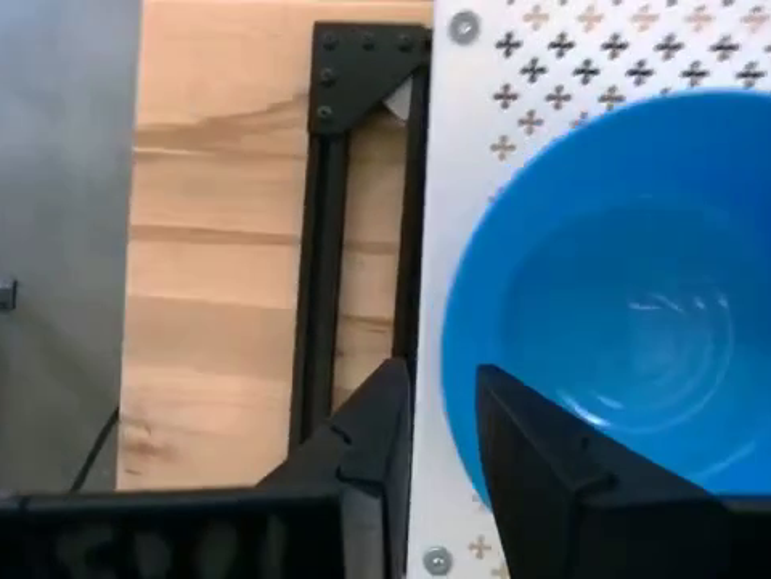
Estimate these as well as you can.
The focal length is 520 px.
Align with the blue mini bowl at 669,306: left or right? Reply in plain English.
I'd say right.
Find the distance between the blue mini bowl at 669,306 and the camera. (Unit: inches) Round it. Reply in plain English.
The depth is 6 inches.
